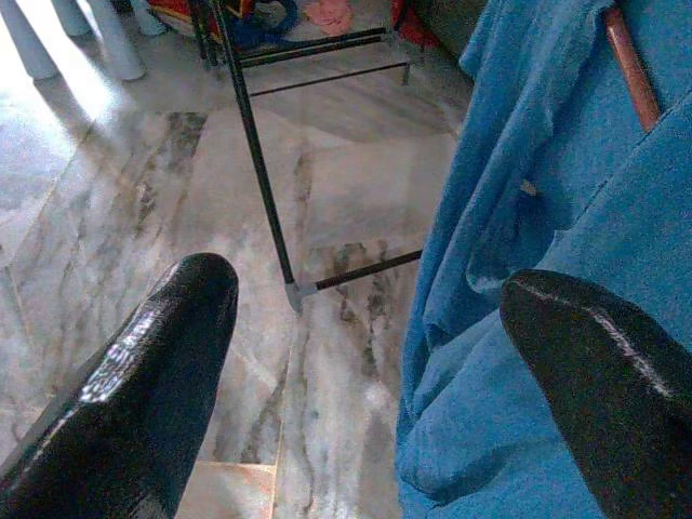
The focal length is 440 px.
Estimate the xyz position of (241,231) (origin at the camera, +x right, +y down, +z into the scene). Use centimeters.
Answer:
(-23.4, -5.9, 93.7)

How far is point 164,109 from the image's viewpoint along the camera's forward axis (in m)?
1.146

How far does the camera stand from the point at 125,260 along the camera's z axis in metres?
0.898

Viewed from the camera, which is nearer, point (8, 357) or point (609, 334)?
point (609, 334)

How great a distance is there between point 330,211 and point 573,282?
908 millimetres

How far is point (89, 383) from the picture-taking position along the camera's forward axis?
58mm

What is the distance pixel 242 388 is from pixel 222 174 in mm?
513

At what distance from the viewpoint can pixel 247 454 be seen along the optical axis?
0.703m

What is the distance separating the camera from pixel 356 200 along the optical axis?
1000 millimetres

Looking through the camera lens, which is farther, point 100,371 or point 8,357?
point 8,357

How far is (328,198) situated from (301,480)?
579 millimetres

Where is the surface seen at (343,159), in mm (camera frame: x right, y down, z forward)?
(-19, -244, 1070)

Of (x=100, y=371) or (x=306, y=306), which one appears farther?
(x=306, y=306)

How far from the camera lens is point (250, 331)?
0.818 m

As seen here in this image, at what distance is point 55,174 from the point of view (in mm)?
1019

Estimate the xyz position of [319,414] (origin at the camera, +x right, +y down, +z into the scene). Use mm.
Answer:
(-54, 262, 740)

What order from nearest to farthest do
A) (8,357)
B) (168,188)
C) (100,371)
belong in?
(100,371) → (8,357) → (168,188)

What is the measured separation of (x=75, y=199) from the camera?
3.218ft

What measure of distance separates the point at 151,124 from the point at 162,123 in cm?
2.7

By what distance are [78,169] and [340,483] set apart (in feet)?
2.994

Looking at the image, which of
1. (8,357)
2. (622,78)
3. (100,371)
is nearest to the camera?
(100,371)

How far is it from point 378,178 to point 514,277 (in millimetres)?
958

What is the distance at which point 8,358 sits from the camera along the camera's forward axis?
78.4 centimetres
